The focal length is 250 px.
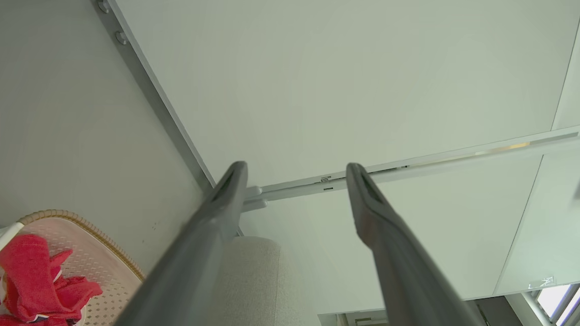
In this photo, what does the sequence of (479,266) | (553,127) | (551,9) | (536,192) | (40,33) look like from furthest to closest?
(479,266)
(536,192)
(553,127)
(551,9)
(40,33)

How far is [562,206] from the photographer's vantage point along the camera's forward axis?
0.946 meters

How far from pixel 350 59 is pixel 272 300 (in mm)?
645

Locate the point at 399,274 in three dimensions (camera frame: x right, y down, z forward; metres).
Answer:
(0.028, 0.028, 0.063)

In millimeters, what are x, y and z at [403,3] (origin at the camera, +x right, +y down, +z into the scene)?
(273, -384, 576)

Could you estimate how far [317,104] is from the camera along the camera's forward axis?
0.737 meters

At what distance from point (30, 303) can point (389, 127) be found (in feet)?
2.800

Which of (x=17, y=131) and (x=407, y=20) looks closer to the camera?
(x=17, y=131)

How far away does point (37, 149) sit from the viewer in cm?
44.8

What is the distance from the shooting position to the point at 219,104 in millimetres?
747

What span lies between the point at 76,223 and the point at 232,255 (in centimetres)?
41.5

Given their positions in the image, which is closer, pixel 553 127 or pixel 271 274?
pixel 271 274

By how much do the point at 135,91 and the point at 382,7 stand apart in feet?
2.346

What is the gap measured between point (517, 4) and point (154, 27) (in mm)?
906

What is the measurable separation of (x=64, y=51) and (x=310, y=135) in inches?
25.85

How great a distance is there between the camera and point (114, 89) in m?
0.649

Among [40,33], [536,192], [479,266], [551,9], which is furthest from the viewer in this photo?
[479,266]

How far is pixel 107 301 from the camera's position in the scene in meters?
0.464

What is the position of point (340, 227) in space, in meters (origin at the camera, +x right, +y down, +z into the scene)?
(0.214, 0.270, 1.051)

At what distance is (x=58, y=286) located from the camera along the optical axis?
37.8 cm

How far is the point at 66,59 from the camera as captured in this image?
0.529m

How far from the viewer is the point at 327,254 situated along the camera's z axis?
1.163 m

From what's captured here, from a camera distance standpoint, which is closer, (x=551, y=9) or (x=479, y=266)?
(x=551, y=9)
